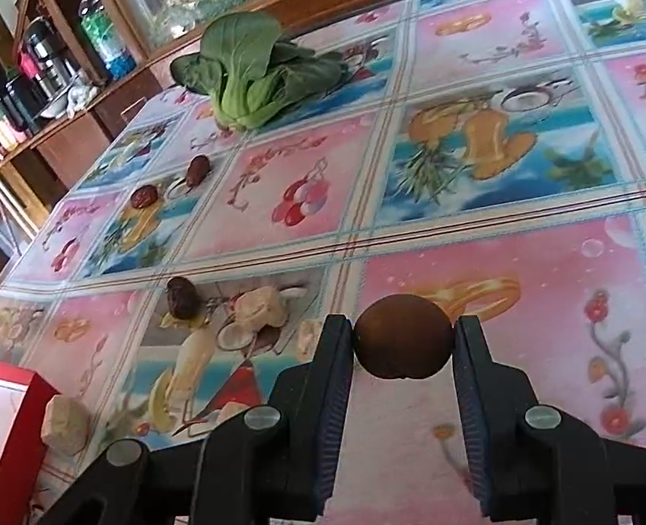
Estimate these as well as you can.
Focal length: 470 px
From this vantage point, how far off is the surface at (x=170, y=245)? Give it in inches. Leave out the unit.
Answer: 13.3
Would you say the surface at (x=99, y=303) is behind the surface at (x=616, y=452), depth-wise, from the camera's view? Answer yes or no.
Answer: yes
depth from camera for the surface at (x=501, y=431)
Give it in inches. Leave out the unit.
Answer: 3.0
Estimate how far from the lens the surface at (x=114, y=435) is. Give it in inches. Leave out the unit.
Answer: 9.0
